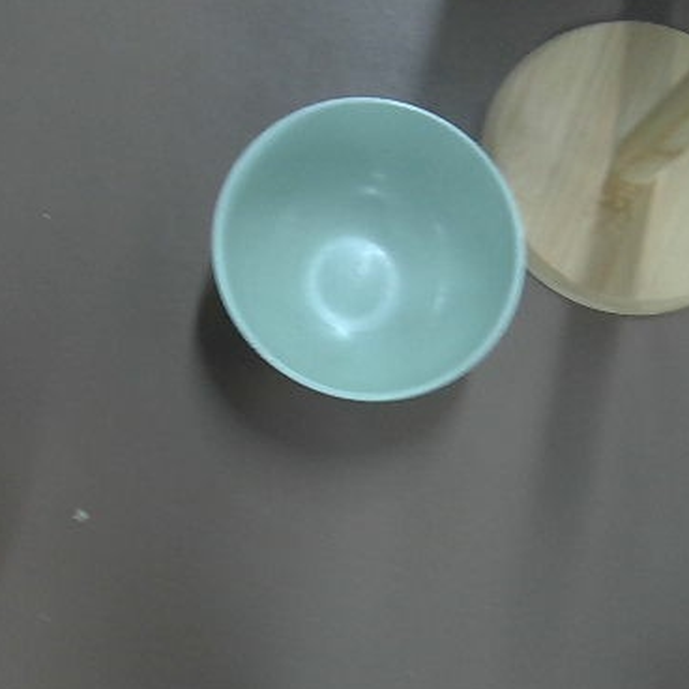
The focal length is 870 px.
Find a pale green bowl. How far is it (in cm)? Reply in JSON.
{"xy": [367, 238], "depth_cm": 42.0}
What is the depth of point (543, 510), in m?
0.416
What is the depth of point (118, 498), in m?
0.411
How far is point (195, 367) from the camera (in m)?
0.420
